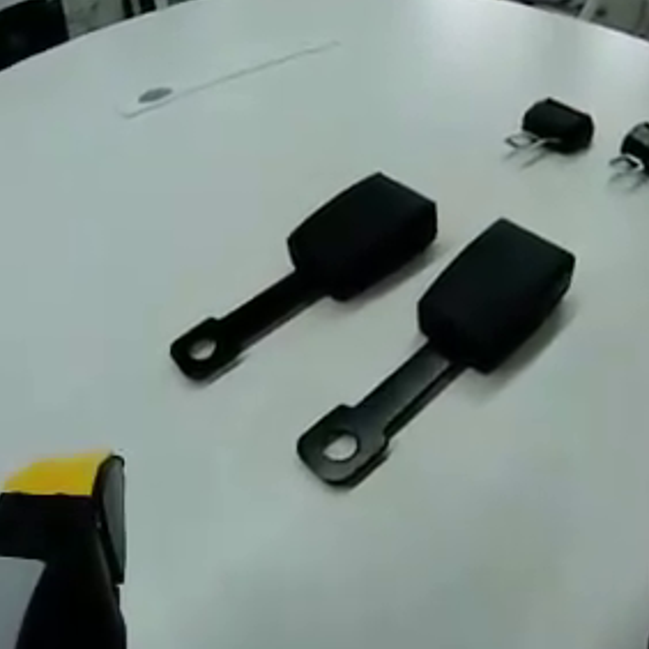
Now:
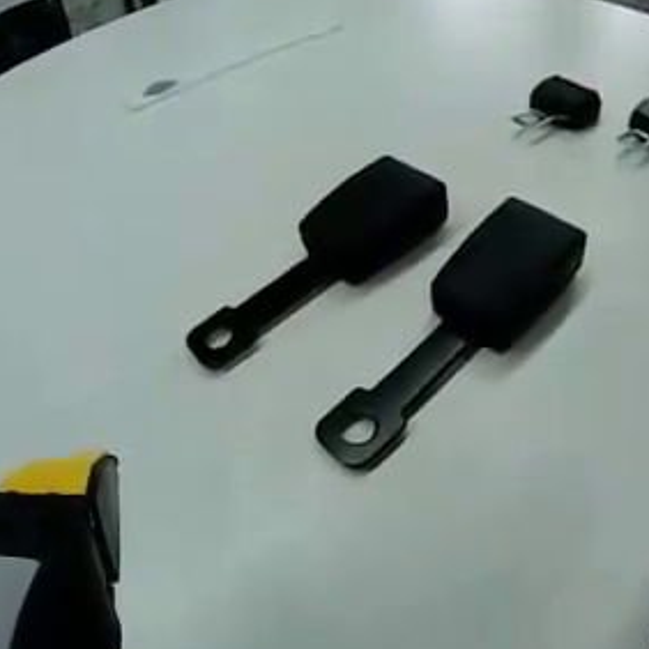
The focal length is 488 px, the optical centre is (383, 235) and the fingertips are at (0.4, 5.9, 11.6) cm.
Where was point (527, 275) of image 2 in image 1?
[514, 297]
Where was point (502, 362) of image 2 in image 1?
[487, 382]
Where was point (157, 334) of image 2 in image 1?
[142, 343]
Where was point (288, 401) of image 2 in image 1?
[271, 415]
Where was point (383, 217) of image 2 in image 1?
[372, 234]
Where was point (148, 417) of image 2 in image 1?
[134, 424]
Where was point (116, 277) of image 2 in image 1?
[103, 283]
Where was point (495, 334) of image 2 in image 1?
[481, 355]
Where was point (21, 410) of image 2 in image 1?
[7, 412]
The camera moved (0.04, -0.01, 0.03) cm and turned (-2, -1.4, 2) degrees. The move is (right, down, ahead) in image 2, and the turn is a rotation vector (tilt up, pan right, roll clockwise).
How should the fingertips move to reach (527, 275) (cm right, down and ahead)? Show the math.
In image 1: (514, 297)
Lens distortion: small
With the camera's turn undone = (514, 297) rotated by (2, 1.4, -2) degrees = (528, 275)
Parallax in x = 528 - 527 = 1 px, too small to triangulate
Estimated depth ≈ 20.8 cm
Right of the camera ≈ 6.3 cm
Down from the camera ≈ 1.8 cm
Offset = (right, down, depth) - fingertips = (6.3, 1.8, 20.8) - (0.4, 5.9, 11.6) = (5.9, -4.1, 9.2) cm
Between the fingers? no
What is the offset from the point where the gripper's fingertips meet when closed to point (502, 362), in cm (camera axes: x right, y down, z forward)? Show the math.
In image 1: (487, 382)
Lens distortion: small
With the camera's turn undone = (487, 382) rotated by (2, 1.4, -2) degrees = (503, 360)
Parallax in y = 360 - 362 = -2 px, too small to triangulate
Estimated depth ≈ 20.5 cm
Right of the camera ≈ 5.2 cm
Down from the camera ≈ 5.6 cm
Offset = (right, down, depth) - fingertips = (5.2, 5.6, 20.5) - (0.4, 5.9, 11.6) = (4.8, -0.3, 8.9) cm
Between the fingers? no
